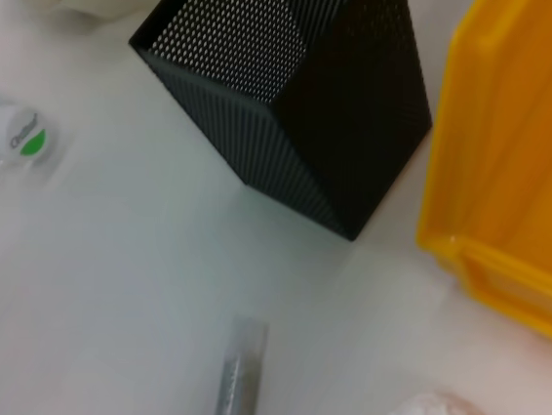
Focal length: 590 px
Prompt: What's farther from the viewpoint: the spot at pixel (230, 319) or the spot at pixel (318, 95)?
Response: the spot at pixel (230, 319)

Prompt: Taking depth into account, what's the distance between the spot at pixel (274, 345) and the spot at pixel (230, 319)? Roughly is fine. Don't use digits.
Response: three centimetres

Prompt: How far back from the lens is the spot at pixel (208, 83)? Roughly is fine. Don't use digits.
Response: twenty centimetres

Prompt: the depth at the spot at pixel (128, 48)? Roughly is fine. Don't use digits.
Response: thirty-nine centimetres

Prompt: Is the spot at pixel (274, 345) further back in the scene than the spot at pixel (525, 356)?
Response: yep

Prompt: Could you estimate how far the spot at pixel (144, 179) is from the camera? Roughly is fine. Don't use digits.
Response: thirty-four centimetres

